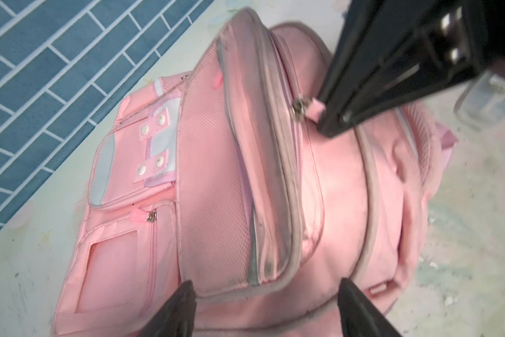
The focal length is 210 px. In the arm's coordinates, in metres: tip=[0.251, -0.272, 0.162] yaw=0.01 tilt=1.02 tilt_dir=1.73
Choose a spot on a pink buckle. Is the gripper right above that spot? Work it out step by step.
Pink buckle: pixel (155, 123)
Where the gripper would land: (272, 290)
Gap right in the image: about -0.159 m
Gap up in the image: about 0.183 m
Image right, in the arm's axes = (cos(yaw), sin(yaw)) = (cos(0.01), sin(0.01)) = (1.000, 0.010)
Image up, in the arm's axes = (-sin(yaw), cos(yaw)) = (-0.010, 1.000)
Move = gap right * image right + gap up * image up = -0.159 * (1.000, 0.010) + 0.183 * (-0.010, 1.000) = (-0.161, 0.181) m
New position = tip + move = (0.251, -0.272) + (-0.161, 0.181) = (0.090, -0.091) m
Length of the move = sqrt((-0.161)^2 + 0.181^2) = 0.242 m
Lined up (within 0.02 m)? 0.242 >= 0.02, so no
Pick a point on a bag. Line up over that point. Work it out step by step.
Bag: pixel (242, 204)
Where the gripper would land: (272, 290)
Gap right in the image: about -0.019 m
Gap up in the image: about 0.047 m
Image right, in the arm's axes = (cos(yaw), sin(yaw)) = (cos(0.01), sin(0.01)) = (1.000, 0.010)
Image up, in the arm's axes = (-sin(yaw), cos(yaw)) = (-0.010, 1.000)
Move = gap right * image right + gap up * image up = -0.019 * (1.000, 0.010) + 0.047 * (-0.010, 1.000) = (-0.019, 0.047) m
New position = tip + move = (0.251, -0.272) + (-0.019, 0.047) = (0.232, -0.225) m
Length of the move = sqrt((-0.019)^2 + 0.047^2) = 0.051 m
Lined up before moving (within 0.02 m)? 0.051 >= 0.02, so no
